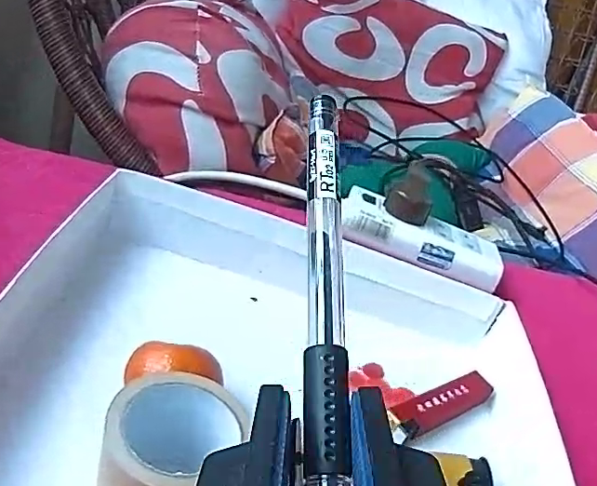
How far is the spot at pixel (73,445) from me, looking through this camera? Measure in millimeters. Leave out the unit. 207
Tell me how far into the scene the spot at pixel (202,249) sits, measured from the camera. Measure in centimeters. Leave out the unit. 33.3
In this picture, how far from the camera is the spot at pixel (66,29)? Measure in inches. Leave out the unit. 14.8
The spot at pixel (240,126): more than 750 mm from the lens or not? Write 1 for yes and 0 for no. 0
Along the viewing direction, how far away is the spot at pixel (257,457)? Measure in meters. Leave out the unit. 0.093
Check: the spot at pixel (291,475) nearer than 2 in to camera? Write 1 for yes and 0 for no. 0
